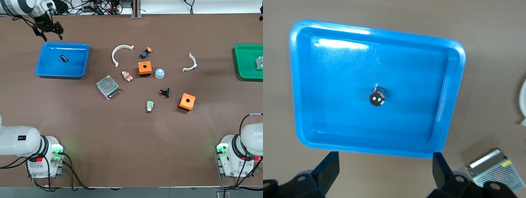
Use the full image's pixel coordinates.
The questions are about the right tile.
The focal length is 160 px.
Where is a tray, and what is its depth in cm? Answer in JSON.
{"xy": [366, 149], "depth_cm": 36.3}
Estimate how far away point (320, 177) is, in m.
0.116
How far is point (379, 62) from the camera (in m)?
0.333
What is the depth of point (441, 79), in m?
0.349
